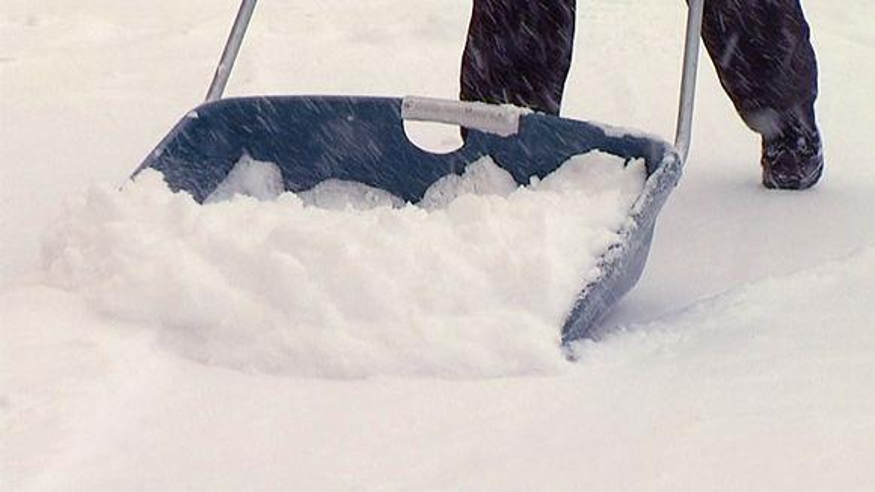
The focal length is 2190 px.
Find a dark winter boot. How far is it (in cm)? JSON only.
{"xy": [792, 160], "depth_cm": 358.1}
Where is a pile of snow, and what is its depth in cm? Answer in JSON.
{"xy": [353, 270], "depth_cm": 274.8}
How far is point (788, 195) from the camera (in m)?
3.577
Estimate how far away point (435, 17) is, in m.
4.759
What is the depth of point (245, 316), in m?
2.729
